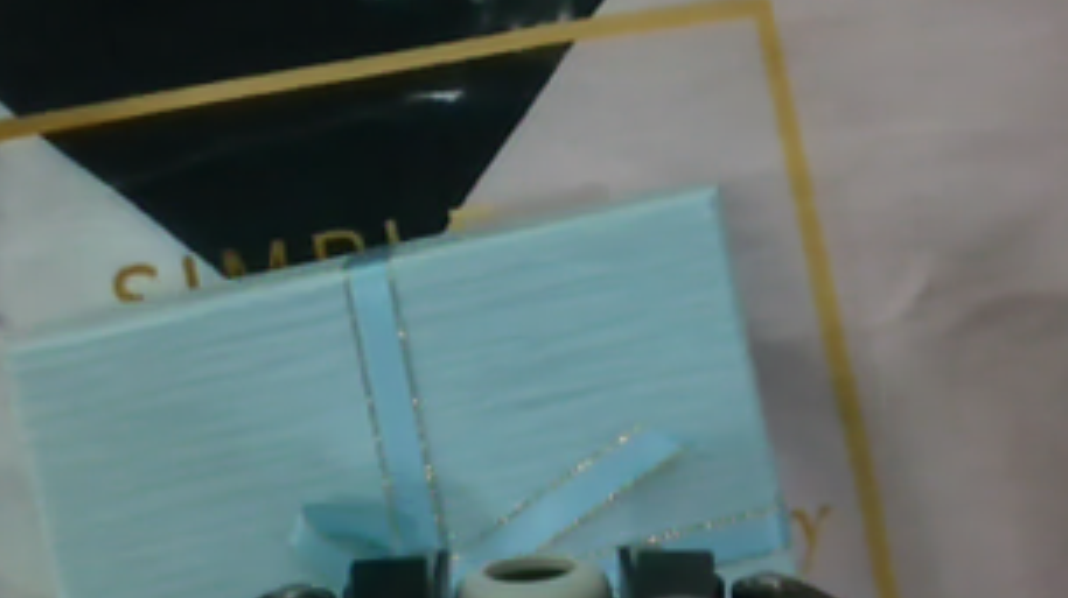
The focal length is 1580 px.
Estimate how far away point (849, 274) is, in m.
0.405
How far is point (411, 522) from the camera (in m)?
0.342
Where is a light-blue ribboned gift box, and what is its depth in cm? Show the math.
Location: (467, 393)
Edge pixels: (42, 508), (751, 378)
Span in pixels = sqrt((751 - 42)**2 + (508 - 378)**2) = 721 px
Physical span ~ 15.4 cm
Distance from the camera = focal length * physical span / span in pixels = 1580 * 15.4 / 721 = 33.7 cm
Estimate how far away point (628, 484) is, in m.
0.346
